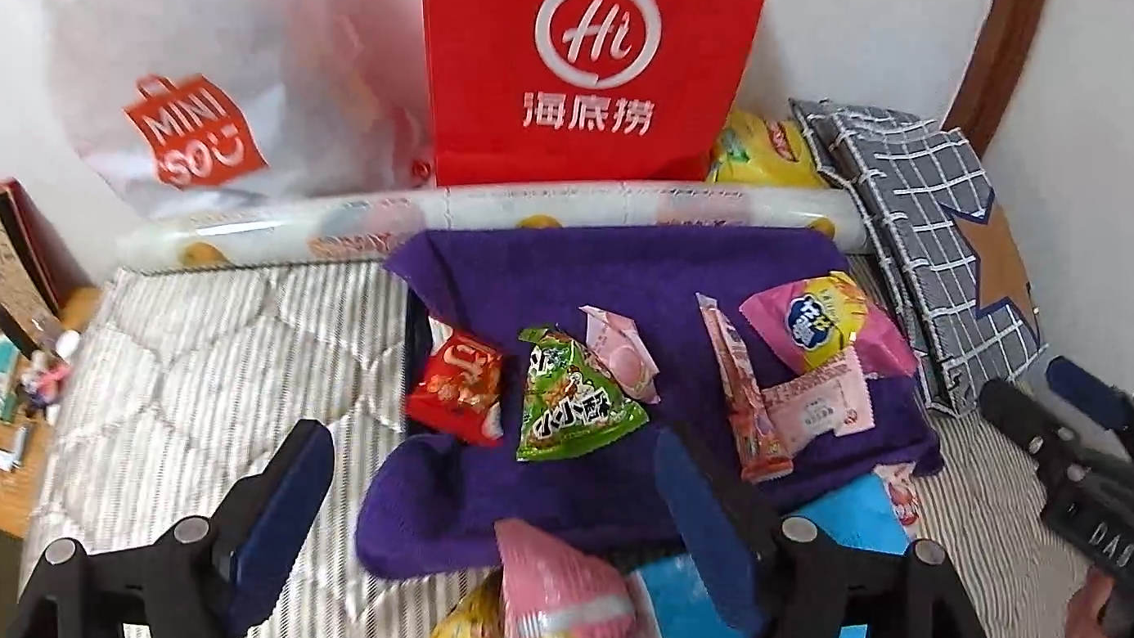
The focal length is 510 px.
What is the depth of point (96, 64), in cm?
21.8
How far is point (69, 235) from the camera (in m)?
0.497
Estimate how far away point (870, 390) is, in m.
0.276
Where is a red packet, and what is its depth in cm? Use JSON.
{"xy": [459, 382], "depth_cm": 26.5}
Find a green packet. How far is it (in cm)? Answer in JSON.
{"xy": [573, 398], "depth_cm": 24.7}
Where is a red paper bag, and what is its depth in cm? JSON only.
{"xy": [586, 14], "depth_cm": 28.2}
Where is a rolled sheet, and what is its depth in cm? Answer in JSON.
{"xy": [504, 210], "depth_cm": 33.4}
